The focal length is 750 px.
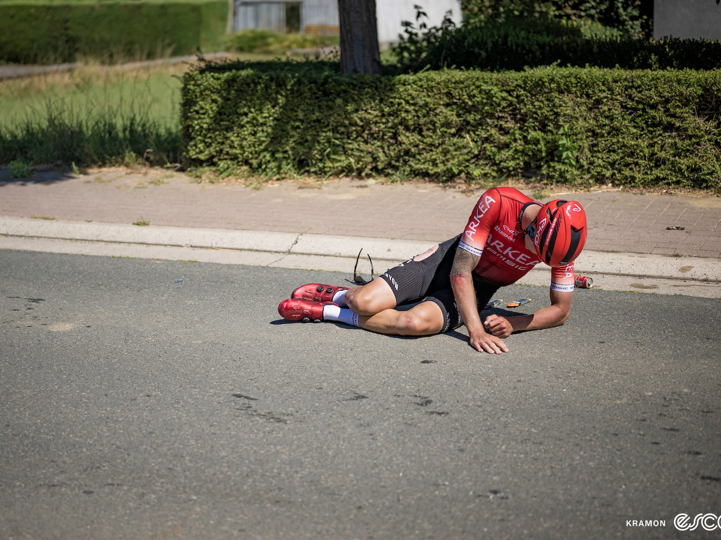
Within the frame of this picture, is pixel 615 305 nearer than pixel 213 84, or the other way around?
pixel 615 305

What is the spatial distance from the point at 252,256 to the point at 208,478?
3.76 metres

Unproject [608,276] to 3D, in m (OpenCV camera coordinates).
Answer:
(1.98, 0.05, 5.97)

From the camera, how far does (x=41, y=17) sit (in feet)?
95.2

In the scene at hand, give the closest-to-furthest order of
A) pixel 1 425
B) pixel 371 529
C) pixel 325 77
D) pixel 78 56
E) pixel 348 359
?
pixel 371 529, pixel 1 425, pixel 348 359, pixel 325 77, pixel 78 56

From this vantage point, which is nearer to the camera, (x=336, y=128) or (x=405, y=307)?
(x=405, y=307)

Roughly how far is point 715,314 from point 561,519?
108 inches

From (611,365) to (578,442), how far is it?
39.1 inches

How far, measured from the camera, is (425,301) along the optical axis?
15.8ft

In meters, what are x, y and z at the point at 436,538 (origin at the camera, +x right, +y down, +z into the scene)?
(0.29, 1.02, 2.85)

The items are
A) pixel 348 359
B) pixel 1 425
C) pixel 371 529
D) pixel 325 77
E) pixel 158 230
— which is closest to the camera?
pixel 371 529

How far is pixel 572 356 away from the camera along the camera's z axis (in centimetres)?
449

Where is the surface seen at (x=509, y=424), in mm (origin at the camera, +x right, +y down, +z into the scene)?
(730, 758, 3679)

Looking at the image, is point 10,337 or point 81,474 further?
point 10,337

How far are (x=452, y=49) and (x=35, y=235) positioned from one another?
623 centimetres

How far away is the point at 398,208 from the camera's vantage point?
7978 mm

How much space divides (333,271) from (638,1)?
44.4 ft

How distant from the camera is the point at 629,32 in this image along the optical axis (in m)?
16.1

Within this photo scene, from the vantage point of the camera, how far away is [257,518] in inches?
119

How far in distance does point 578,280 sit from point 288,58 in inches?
291

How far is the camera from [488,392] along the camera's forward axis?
13.2 feet

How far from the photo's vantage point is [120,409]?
13.0 feet

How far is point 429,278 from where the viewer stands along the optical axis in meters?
4.84
